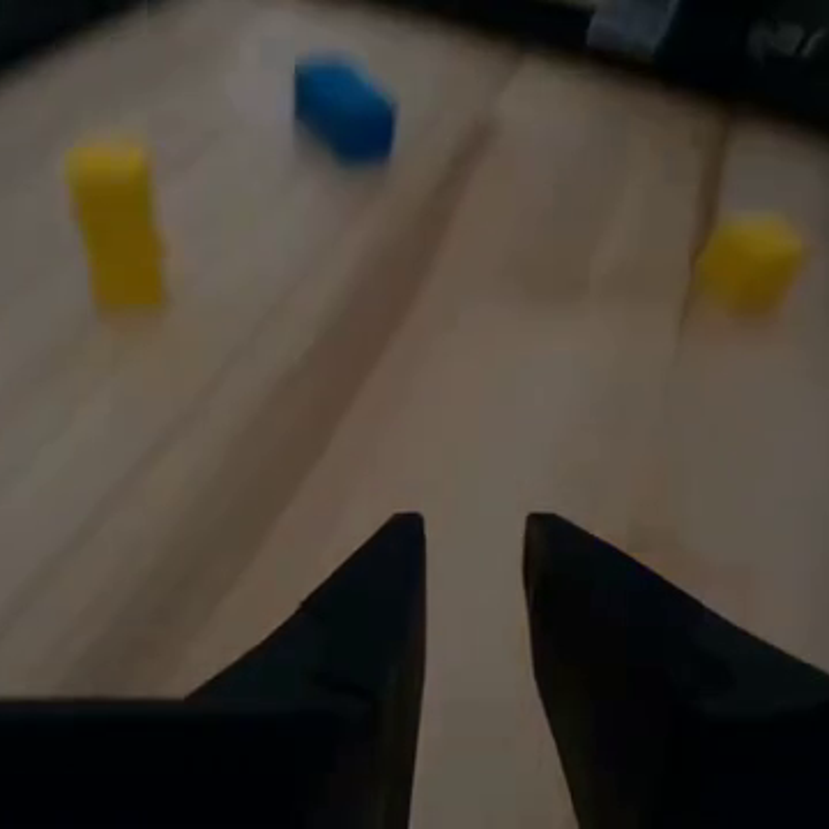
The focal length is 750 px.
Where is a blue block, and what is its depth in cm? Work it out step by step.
Pixel: (341, 104)
Edges: (318, 135), (368, 81)
Size in the image = √((368 - 318)² + (135 - 81)²) = 74 px
Physical size ≈ 3.8 cm
Distance = focal length · physical size / size in the image = 750 · 3.8 / 74 = 38.5 cm
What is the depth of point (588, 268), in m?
0.361
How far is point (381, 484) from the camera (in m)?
0.260
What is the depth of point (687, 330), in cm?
33.9
